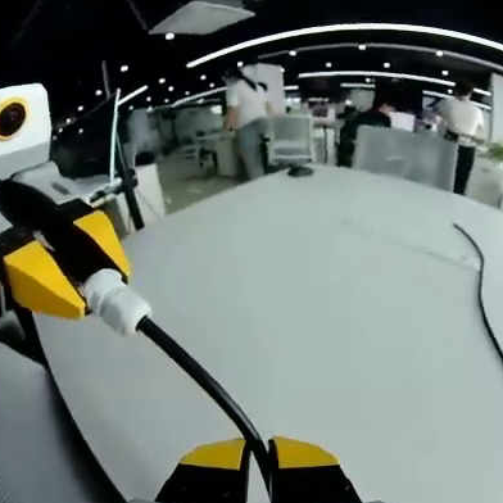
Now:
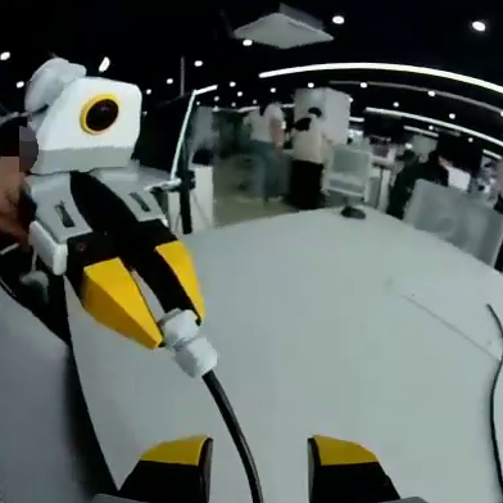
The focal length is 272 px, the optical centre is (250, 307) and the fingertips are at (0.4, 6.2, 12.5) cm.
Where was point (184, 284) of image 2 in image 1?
[105, 248]
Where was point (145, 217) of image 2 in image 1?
[64, 199]
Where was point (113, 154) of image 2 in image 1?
[30, 154]
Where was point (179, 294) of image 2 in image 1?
[100, 258]
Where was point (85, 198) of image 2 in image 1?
[6, 200]
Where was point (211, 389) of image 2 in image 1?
[157, 341]
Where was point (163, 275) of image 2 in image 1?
[82, 244]
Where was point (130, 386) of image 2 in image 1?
[108, 386]
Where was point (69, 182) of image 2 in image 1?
out of view
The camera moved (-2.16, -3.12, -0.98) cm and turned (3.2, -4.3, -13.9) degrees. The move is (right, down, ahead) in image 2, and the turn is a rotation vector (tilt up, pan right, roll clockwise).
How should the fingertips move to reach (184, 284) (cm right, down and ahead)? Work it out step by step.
In image 1: (105, 248)
Lens distortion: too large to triangulate
Depth by eye ≈ 13.4 cm
Right of the camera = (x - centre x) · depth / focal length = (184 - 250) · 13.4 / 272 = -3.3 cm
Down from the camera = (y - centre y) · depth / focal length = (284 - 307) · 13.4 / 272 = -1.1 cm
From the fingertips = (right, down, depth) - fingertips = (-3.3, -1.1, 13.4) - (0.4, 6.2, 12.5) = (-3.7, -7.3, 0.9) cm
Between the fingers? no
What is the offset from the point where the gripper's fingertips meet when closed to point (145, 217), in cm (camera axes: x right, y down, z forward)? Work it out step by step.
In image 1: (64, 199)
Lens distortion: too large to triangulate
Depth by eye ≈ 14.6 cm
Right of the camera ≈ -6.2 cm
Down from the camera ≈ -5.3 cm
From the fingertips = (right, down, depth) - fingertips = (-6.2, -5.3, 14.6) - (0.4, 6.2, 12.5) = (-6.6, -11.5, 2.1) cm
Between the fingers? no
